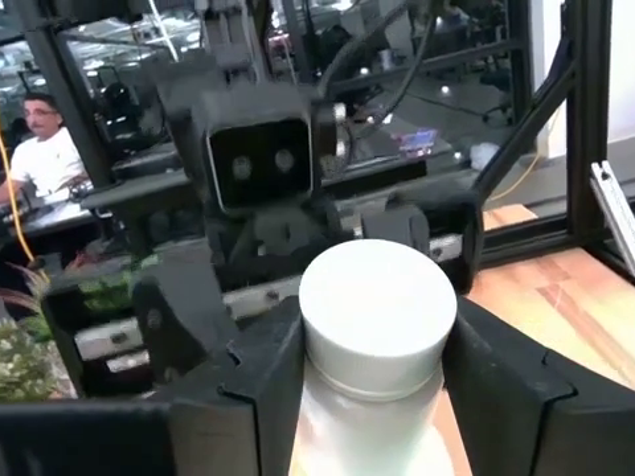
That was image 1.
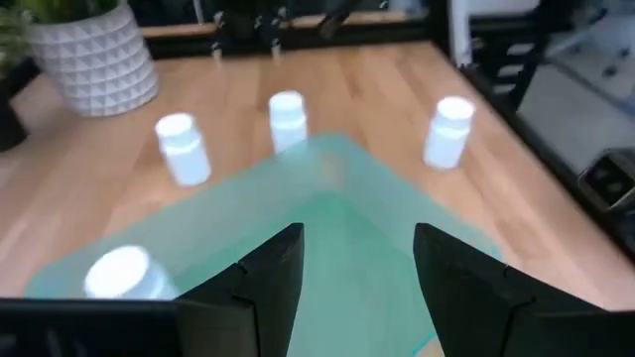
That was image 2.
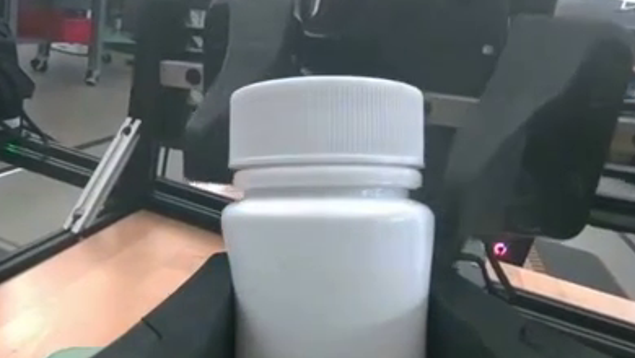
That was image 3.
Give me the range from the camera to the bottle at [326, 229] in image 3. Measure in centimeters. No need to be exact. Approximately 8 centimetres.
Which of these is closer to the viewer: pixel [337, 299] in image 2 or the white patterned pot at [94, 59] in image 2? Pixel [337, 299] in image 2 is closest.
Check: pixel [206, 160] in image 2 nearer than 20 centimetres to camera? No.
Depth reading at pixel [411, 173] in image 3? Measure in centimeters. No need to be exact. Its depth is about 9 centimetres.
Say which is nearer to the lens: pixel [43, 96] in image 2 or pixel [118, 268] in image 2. That's pixel [118, 268] in image 2.
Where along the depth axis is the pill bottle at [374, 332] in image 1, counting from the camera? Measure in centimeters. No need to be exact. Looks like 9 centimetres.
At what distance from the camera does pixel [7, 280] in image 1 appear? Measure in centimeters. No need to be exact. Estimated at 179 centimetres.
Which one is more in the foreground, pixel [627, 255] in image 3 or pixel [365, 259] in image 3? I'd say pixel [365, 259] in image 3.
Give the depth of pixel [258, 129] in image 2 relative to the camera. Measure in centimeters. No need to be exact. It's 42 centimetres away.
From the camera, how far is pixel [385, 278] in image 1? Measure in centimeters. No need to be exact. Looks like 10 centimetres.
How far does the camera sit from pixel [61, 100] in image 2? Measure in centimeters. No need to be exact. 48 centimetres from the camera.
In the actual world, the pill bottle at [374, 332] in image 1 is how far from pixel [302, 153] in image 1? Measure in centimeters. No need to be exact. ~12 centimetres
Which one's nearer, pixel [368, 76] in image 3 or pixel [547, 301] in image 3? Pixel [368, 76] in image 3, I think.
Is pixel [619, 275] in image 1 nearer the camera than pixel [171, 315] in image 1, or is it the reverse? Should be pixel [171, 315] in image 1.
